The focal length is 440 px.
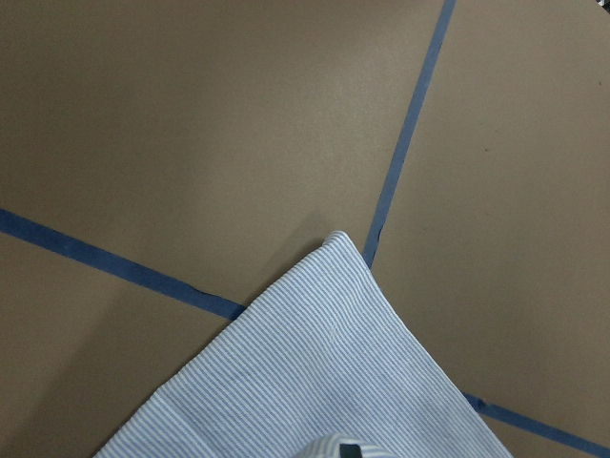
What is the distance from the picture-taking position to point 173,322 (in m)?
0.237

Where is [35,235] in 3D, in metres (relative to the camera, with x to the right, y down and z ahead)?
(-0.131, 0.002, 0.214)

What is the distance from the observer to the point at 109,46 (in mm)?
238

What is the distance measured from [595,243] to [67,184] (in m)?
0.416

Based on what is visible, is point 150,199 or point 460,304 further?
point 460,304

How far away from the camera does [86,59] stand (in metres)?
0.232

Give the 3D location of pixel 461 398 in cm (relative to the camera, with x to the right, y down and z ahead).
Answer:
(10.7, 11.4, 30.3)

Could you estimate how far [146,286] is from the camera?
0.233 metres

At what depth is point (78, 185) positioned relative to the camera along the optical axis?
0.737 ft

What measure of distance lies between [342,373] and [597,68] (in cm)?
38.8

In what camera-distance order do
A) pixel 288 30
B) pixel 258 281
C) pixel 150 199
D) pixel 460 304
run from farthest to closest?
pixel 460 304, pixel 288 30, pixel 258 281, pixel 150 199

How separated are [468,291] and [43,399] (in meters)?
0.273

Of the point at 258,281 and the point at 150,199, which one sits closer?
the point at 150,199

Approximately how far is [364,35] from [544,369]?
29.1 centimetres

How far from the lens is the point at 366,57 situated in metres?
0.304

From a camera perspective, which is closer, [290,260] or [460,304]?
[290,260]

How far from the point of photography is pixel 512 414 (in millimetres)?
333

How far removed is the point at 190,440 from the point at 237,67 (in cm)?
21.0

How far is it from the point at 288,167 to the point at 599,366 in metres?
0.326

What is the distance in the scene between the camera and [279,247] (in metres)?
0.268

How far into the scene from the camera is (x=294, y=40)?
28.4cm

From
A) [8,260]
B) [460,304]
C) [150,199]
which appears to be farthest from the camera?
[460,304]

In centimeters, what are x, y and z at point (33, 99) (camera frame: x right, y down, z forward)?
(-13.6, -6.6, 22.0)
